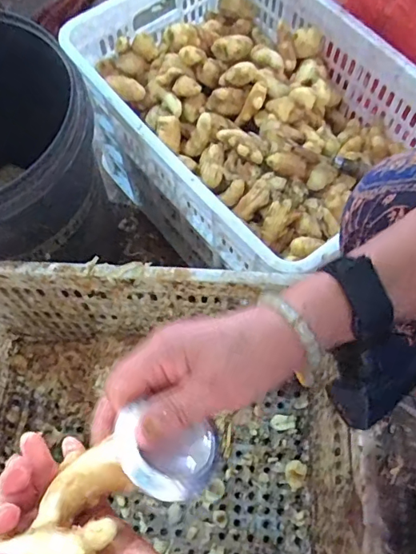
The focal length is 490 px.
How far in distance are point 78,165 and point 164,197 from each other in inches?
6.86

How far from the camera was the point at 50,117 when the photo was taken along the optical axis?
787 mm

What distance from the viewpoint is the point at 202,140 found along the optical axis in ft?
2.475

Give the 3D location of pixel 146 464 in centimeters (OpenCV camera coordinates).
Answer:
(-3.4, 10.4, 26.1)

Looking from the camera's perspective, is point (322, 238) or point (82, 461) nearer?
point (82, 461)

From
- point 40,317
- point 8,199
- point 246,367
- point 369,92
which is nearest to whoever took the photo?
point 246,367

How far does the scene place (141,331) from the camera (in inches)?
28.48

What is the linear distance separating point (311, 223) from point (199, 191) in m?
0.191

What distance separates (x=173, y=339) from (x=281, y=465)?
52.6cm

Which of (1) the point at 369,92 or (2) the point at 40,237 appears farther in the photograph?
(1) the point at 369,92

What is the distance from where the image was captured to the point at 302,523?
69.0cm

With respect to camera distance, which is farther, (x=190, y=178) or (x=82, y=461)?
(x=190, y=178)

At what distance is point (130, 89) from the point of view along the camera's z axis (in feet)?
2.529

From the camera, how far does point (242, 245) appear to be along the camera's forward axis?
615 millimetres

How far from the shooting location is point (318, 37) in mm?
789

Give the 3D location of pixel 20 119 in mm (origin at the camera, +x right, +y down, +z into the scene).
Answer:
(-299, -245, 793)

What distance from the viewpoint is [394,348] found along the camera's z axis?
0.301m

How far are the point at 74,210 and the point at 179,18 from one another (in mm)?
413

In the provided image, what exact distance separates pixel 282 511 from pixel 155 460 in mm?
521

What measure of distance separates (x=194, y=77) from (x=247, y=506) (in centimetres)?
65.8

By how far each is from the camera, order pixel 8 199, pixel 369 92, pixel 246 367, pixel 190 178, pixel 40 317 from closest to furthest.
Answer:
pixel 246 367, pixel 8 199, pixel 190 178, pixel 40 317, pixel 369 92

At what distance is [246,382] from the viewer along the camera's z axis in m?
0.279

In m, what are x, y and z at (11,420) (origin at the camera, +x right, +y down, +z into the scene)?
(-0.318, 0.234, 0.765)
